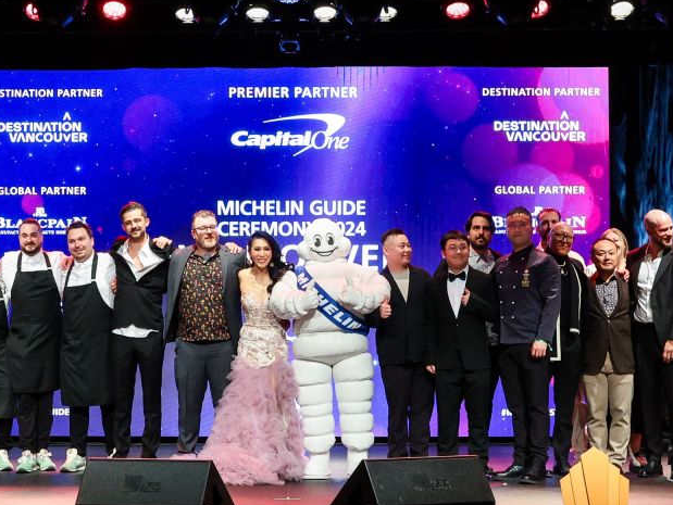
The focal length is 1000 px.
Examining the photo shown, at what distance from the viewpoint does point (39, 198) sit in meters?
8.50

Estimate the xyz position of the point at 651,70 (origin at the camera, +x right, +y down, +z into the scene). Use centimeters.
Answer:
(278, -162, 926)

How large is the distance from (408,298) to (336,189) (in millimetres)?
2319

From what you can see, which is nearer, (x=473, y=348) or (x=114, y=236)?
(x=473, y=348)

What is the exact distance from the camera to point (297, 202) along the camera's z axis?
873 cm

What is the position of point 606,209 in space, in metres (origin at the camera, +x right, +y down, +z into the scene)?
(2.31, -0.37, 8.95)

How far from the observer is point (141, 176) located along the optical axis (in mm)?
8605

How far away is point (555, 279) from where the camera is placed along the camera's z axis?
21.4 ft

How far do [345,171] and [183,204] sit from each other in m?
1.44

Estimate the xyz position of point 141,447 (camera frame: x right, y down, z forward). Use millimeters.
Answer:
(-1480, 1491, 7504)

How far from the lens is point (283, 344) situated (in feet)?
20.5

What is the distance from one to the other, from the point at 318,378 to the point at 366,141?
3085 millimetres

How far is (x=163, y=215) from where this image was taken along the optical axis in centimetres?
861

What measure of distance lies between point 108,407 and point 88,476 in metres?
3.56

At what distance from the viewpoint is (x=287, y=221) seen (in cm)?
870

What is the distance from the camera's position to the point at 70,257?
680cm

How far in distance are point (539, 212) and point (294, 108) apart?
227 cm

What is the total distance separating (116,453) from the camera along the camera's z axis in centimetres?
662

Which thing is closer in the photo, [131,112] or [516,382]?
[516,382]

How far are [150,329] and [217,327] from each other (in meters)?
0.51

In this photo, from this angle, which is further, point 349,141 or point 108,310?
point 349,141
